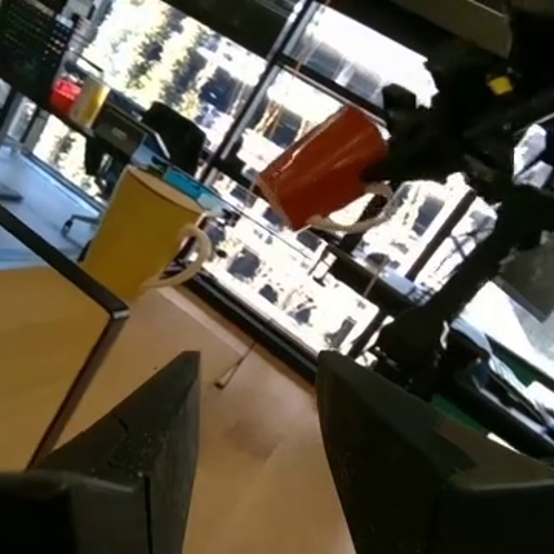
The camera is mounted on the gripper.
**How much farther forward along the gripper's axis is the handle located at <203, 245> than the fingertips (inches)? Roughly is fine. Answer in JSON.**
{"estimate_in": 15}

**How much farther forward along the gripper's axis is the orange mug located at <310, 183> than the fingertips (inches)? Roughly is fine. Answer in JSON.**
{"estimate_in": 17}

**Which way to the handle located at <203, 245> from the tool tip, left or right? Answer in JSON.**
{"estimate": "left"}

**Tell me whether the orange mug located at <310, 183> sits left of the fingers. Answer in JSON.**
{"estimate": false}

